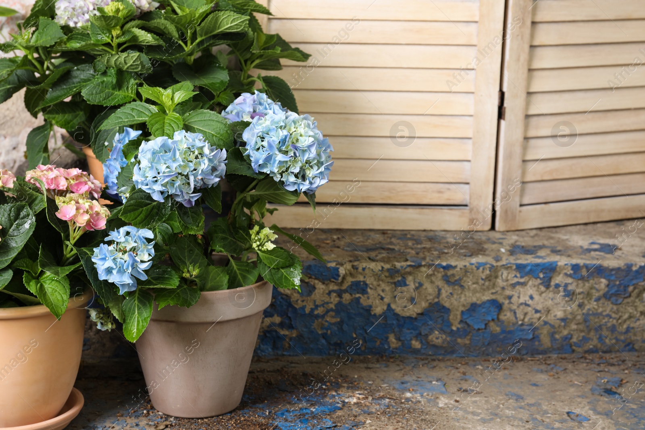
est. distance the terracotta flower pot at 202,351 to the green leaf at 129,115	0.4m
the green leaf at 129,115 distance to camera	1.4m
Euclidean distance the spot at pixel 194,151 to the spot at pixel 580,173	1.0m
